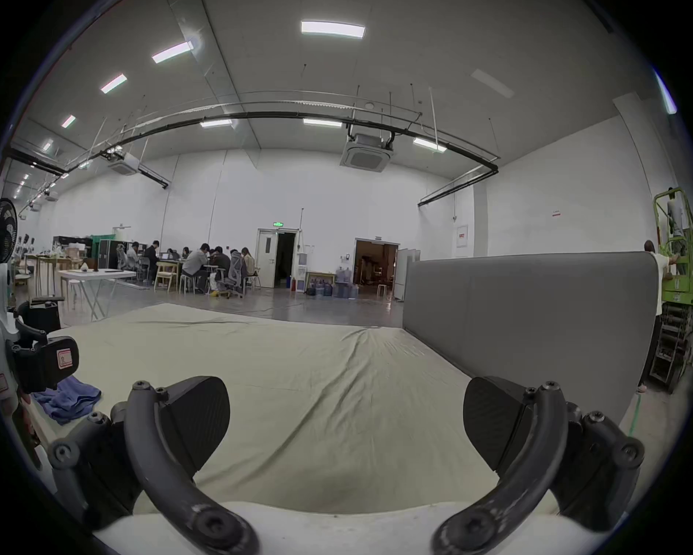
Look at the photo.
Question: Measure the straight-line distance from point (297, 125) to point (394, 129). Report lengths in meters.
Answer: About 3.806 m

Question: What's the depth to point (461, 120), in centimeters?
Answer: About 401.7 cm

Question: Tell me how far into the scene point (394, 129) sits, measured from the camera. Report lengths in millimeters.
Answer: About 3282 mm

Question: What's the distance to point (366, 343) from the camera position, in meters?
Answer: About 1.124 m

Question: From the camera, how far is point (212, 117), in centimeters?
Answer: About 275.5 cm

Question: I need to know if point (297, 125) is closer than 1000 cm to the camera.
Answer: Yes

